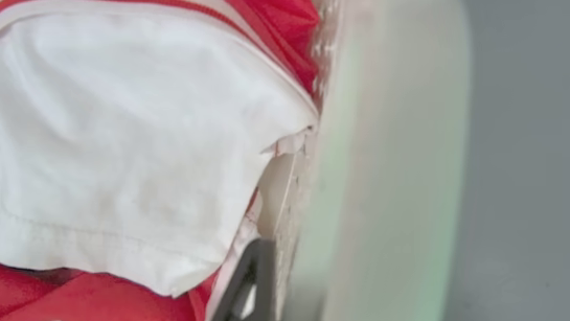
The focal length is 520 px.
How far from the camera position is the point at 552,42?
1.410 feet

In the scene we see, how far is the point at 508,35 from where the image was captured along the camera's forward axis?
43.2 centimetres

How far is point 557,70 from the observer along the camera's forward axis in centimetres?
43.4

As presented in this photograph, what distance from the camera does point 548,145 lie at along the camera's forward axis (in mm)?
435
